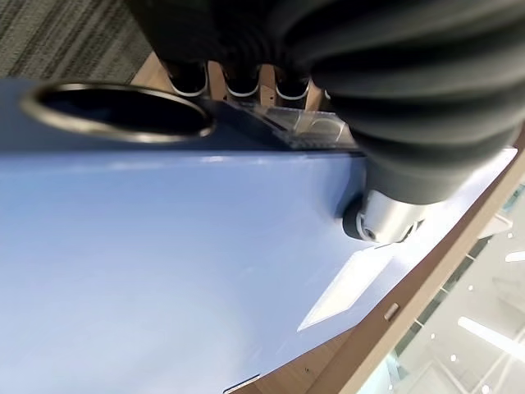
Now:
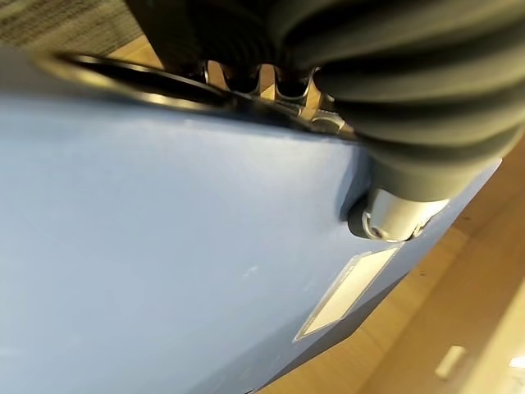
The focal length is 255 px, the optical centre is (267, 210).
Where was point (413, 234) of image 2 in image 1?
on the gripper
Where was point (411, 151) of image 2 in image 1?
on the gripper
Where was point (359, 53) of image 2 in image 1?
on the gripper
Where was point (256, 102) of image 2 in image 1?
on the gripper
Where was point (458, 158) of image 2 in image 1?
on the gripper
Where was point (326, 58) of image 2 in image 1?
on the gripper
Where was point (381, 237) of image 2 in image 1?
on the gripper
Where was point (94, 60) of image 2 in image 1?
on the gripper
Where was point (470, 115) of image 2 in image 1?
on the gripper
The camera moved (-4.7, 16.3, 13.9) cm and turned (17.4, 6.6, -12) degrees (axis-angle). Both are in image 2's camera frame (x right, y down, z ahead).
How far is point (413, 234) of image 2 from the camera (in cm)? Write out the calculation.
Match in image 1: it moves with the camera, so can't triangulate
Estimated depth: about 8.9 cm
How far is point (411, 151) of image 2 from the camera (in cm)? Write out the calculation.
Match in image 1: it moves with the camera, so can't triangulate
Estimated depth: about 6.0 cm
